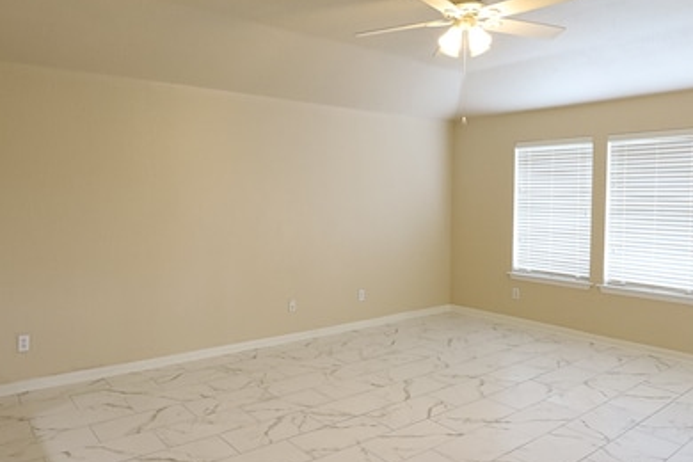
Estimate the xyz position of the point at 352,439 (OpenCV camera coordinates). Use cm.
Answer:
(4, 128, 331)

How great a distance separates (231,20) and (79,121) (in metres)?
1.48

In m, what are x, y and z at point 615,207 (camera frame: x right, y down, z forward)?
(2.76, -0.25, 5.45)

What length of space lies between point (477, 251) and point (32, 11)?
5.19 meters

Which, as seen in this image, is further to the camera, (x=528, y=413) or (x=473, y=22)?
(x=528, y=413)

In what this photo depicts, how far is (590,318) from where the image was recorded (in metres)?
5.63

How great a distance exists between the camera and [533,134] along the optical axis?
5.99 metres

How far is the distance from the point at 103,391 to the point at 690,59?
530 centimetres

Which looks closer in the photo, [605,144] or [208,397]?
[208,397]

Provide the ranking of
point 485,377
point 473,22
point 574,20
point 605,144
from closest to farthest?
point 473,22, point 574,20, point 485,377, point 605,144

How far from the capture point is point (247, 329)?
5.18 m

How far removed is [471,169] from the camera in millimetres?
6641

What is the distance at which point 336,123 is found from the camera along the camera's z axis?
5687mm

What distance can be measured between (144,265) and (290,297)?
153cm

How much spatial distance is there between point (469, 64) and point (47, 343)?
4444 mm

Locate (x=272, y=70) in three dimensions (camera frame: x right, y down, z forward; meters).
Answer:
(-0.66, -1.43, 4.64)

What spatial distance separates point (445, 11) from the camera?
9.44ft

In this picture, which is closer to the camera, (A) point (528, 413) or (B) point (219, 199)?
(A) point (528, 413)

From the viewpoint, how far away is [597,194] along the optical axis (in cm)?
554

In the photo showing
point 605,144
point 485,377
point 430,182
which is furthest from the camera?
point 430,182

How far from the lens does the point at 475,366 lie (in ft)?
15.6

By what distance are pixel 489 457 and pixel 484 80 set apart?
377cm

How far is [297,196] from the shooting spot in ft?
17.9
